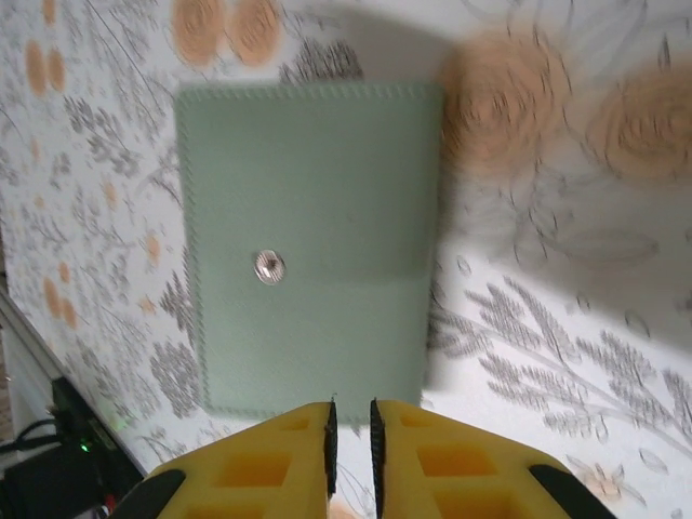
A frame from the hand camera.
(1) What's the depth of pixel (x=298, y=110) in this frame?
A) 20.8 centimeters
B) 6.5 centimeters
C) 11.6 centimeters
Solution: C) 11.6 centimeters
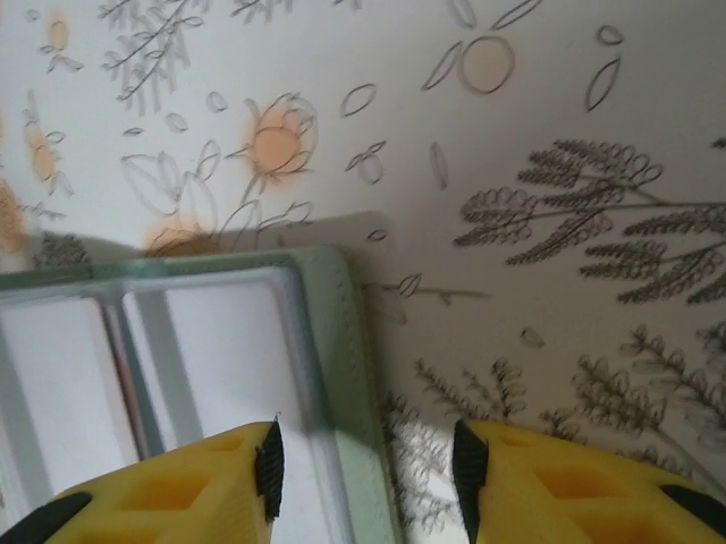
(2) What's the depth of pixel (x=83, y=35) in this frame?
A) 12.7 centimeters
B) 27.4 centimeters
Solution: A) 12.7 centimeters
